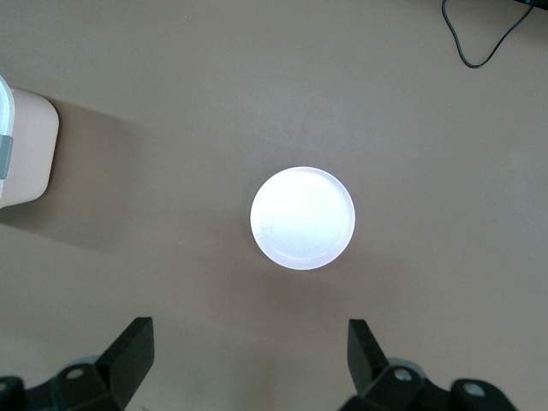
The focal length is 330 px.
Distance from camera to the spot at pixel (485,38): does it exceed 90 cm? True or false?

False

What's the camera's distance to the spot at pixel (522,245)? (Unit: centimetres) Just the number.

59.5

How far away does the spot at pixel (349,66) sit from the point where this was shot? (Unit: centimetres) Just the number.

57.9

